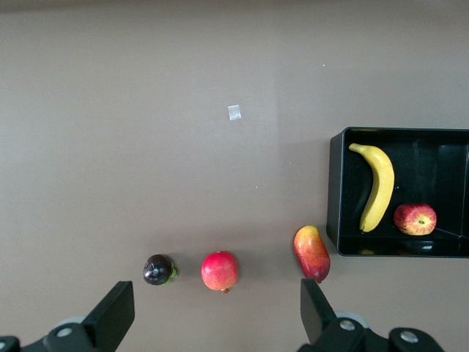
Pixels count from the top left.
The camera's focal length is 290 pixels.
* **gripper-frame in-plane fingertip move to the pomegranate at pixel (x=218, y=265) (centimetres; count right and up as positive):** [-2.7, -14.7]
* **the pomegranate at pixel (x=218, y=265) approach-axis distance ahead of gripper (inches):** 15.6
